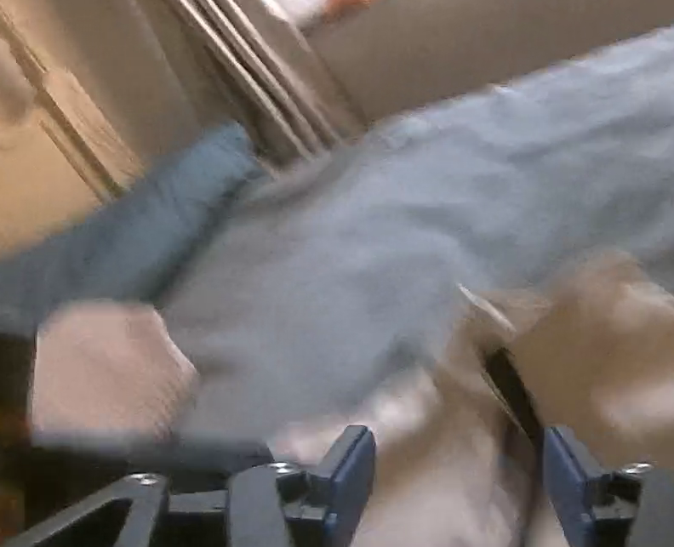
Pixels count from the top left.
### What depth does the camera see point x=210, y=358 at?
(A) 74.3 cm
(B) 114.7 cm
(A)

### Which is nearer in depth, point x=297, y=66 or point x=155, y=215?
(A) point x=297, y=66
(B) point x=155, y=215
(B)

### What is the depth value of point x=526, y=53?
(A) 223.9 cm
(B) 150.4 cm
(B)

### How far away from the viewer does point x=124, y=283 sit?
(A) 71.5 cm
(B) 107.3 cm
(B)

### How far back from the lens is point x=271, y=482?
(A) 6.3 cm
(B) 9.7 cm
(B)

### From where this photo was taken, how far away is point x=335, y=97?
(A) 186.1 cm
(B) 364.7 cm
(A)

